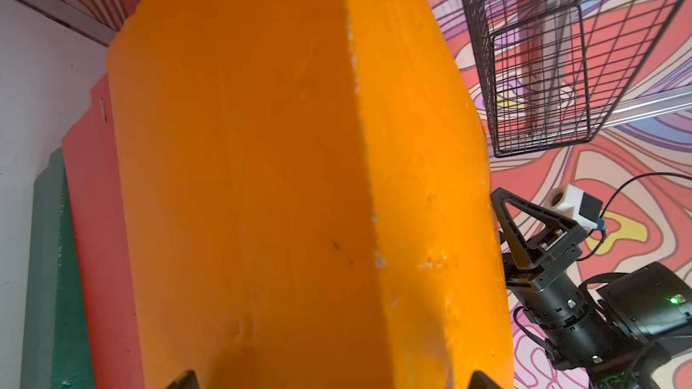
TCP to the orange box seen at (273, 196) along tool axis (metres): 0.010
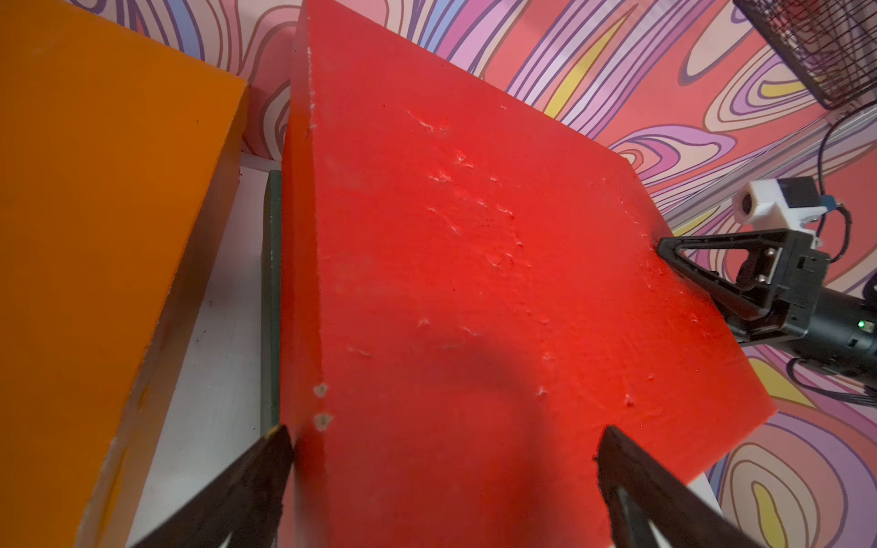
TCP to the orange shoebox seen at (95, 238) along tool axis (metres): 0.090
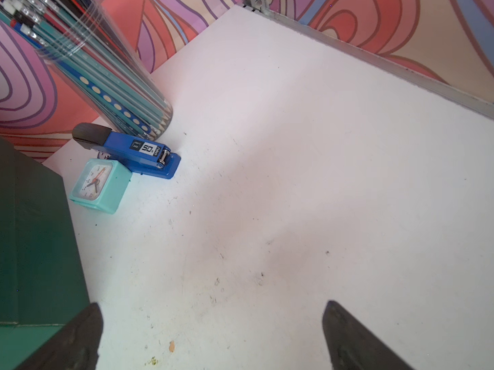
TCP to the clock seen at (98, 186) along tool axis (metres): 0.192
